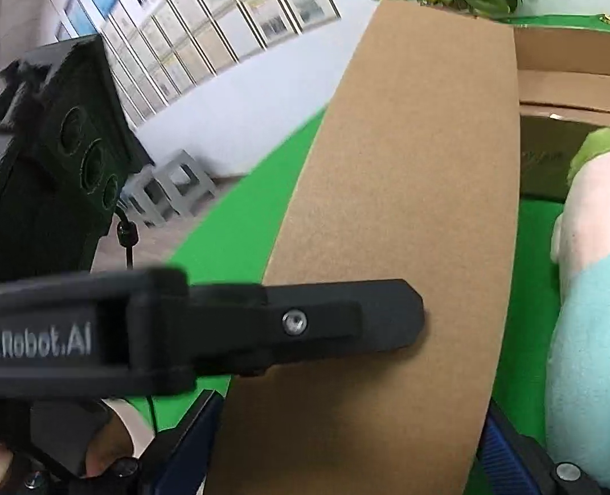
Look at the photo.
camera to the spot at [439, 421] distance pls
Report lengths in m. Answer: ~0.093 metres
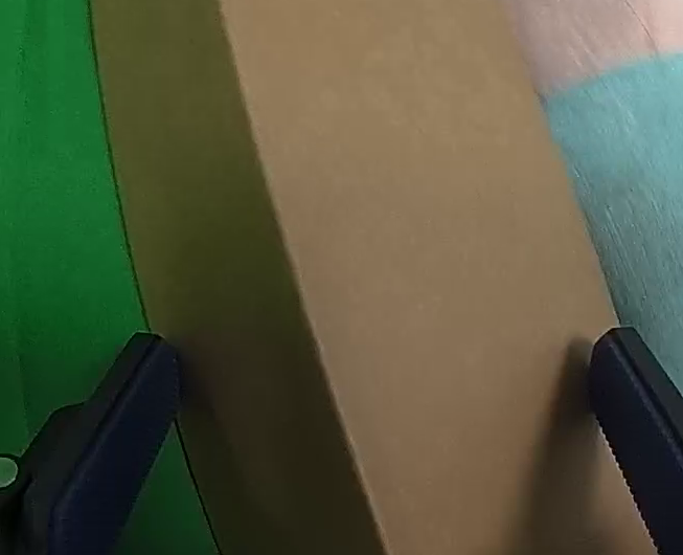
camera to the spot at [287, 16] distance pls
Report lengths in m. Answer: ~0.110 metres
